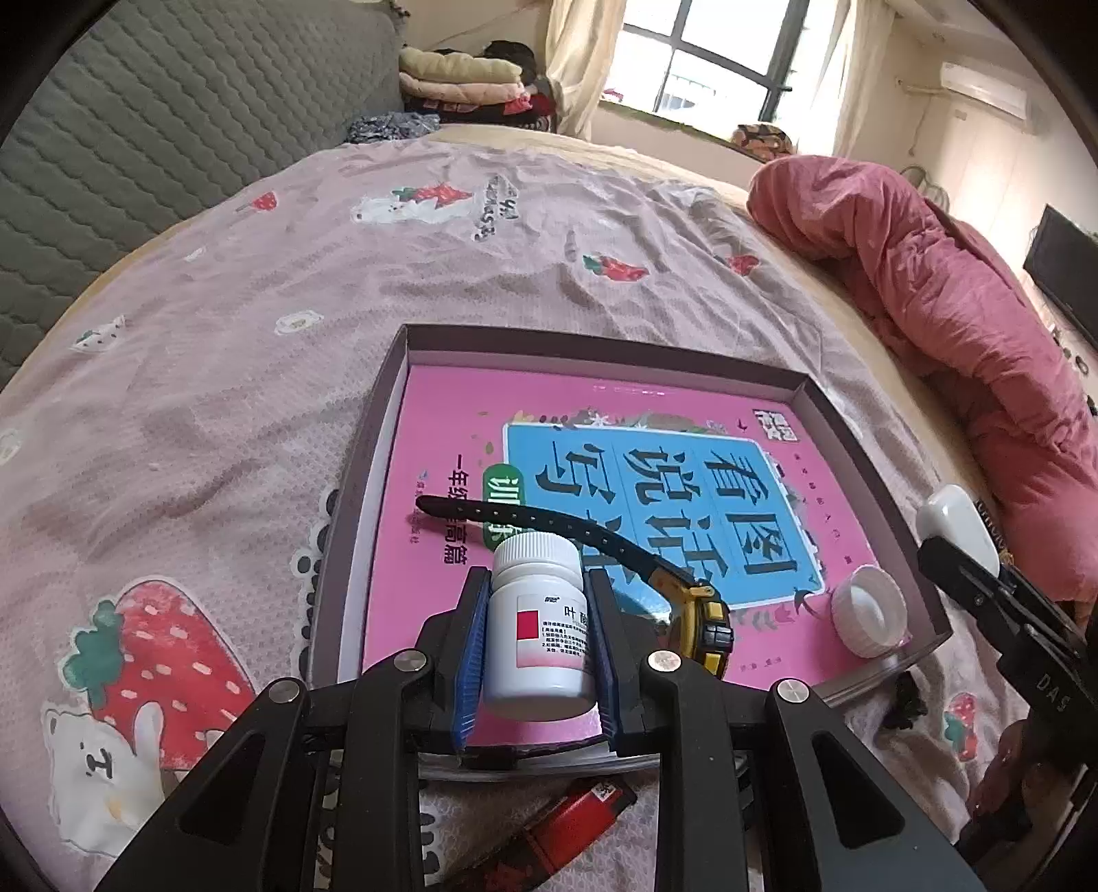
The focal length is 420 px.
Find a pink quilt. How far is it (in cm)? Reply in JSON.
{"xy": [798, 196], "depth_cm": 66.0}
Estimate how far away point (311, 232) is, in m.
0.356
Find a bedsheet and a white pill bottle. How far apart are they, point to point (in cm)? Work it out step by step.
Bedsheet: pixel (180, 423), depth ~ 17.5 cm
White pill bottle: pixel (539, 676), depth ~ 8.6 cm
Gap in the image plane ~ 21.8 cm
Depth gap = 17.5 - 8.6 = 8.9 cm
Total distance = sqrt(gap in the image plane**2 + depth gap**2) = sqrt(21.8**2 + 8.9**2) = 23.5 cm
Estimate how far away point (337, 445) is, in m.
0.202
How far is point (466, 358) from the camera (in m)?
0.254
